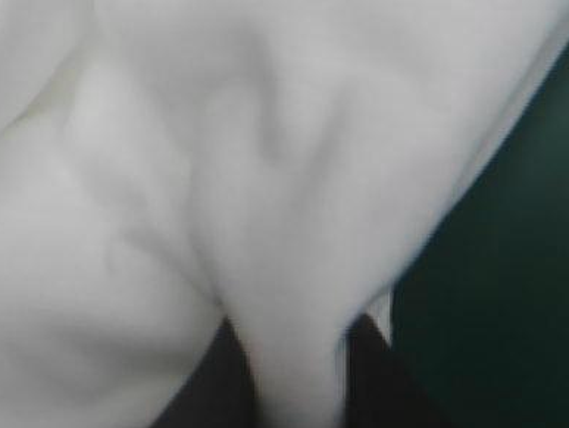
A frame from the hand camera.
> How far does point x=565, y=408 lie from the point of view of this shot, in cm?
14.5 centimetres
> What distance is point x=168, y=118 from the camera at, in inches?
5.9 inches
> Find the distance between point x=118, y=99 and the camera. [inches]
6.1 inches
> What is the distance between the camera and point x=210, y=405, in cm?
9.0 centimetres
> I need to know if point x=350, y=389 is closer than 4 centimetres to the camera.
No
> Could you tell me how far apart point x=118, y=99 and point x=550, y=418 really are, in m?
0.109 metres
